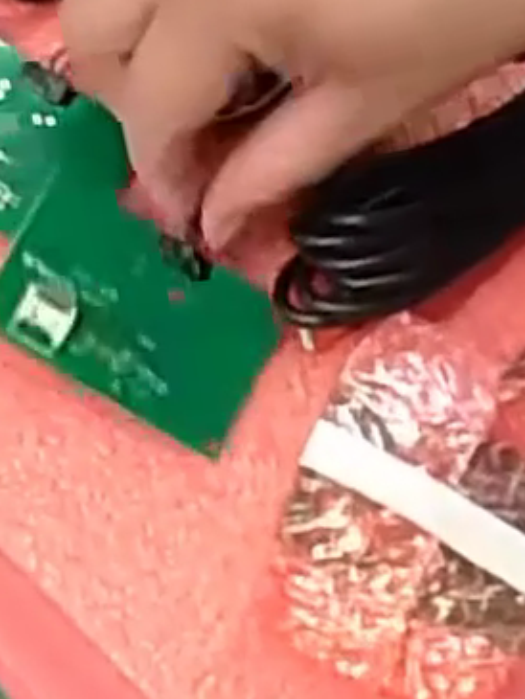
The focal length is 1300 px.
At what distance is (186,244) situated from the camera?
32.7 centimetres

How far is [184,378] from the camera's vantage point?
324mm

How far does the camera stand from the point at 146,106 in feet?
0.959

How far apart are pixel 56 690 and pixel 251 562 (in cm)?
8.6

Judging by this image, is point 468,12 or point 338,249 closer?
point 468,12

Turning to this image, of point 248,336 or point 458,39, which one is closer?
point 458,39

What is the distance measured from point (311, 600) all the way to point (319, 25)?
0.423 ft

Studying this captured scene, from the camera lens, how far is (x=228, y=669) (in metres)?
0.310

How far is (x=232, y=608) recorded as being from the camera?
315 millimetres

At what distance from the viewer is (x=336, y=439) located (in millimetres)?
320

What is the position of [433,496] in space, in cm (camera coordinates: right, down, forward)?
(4.1, 3.5, 31.9)

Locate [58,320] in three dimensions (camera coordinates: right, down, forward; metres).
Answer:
(-0.049, -0.007, 0.309)

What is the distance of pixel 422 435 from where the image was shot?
320 millimetres

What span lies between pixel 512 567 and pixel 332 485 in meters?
0.046

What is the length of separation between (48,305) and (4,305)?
0.011 m

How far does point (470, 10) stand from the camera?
0.271 metres

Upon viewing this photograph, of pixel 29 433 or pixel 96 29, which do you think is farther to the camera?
pixel 29 433

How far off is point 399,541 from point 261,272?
0.083m

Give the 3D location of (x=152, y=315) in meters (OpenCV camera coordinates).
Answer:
(-0.027, -0.009, 0.322)

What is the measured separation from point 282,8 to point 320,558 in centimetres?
12.6

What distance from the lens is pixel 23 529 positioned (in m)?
0.316
